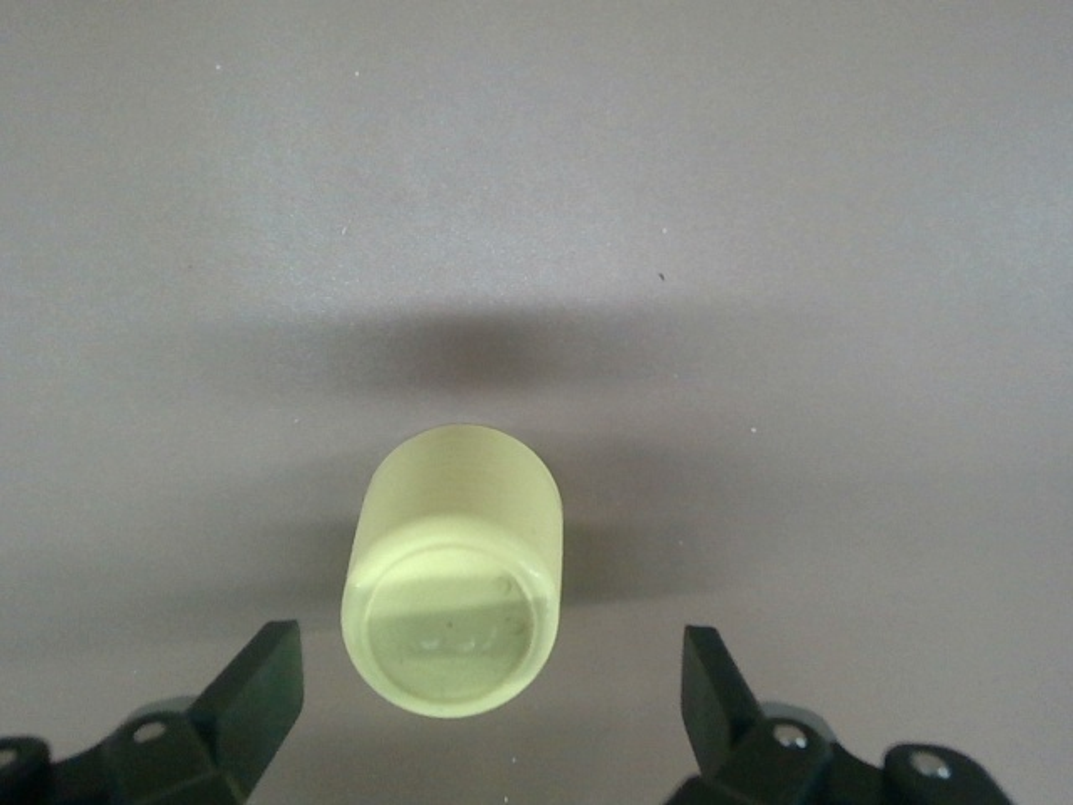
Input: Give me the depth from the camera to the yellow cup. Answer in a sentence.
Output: The range from the camera to the yellow cup is 165 mm.
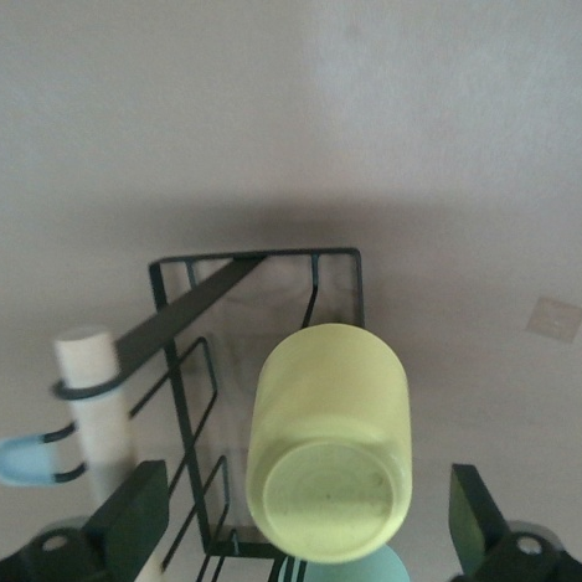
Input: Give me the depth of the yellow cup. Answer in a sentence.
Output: The range from the camera to the yellow cup is 152 mm.
